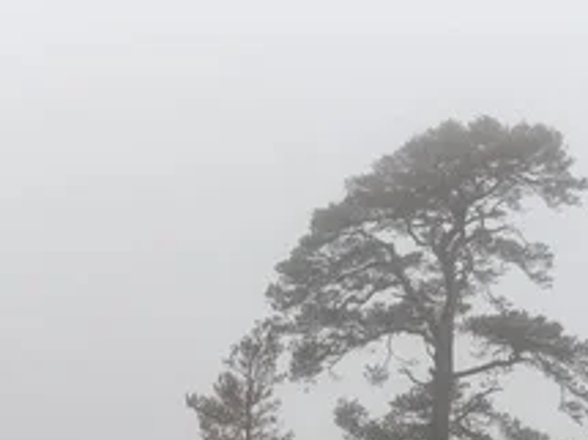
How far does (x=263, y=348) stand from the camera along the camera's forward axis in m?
34.4

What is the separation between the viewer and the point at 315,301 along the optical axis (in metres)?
33.1

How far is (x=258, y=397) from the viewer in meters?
34.6

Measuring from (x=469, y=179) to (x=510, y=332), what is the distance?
4.65m

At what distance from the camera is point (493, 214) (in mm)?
32829

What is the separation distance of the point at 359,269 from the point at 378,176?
114 inches

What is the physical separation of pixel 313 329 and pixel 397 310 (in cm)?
272

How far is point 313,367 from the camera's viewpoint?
108ft

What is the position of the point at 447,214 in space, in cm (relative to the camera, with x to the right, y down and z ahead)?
(452, -11, 3254)

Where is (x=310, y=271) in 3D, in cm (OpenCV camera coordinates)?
(46, 165, 3296)

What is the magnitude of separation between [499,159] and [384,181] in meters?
3.36

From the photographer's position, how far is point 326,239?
32850 millimetres

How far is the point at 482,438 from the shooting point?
104 ft

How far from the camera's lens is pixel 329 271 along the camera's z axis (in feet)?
108

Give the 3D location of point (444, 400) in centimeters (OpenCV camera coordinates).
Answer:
(431, 529, 3118)

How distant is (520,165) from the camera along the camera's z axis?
32.3 metres

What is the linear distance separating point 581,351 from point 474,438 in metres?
3.98
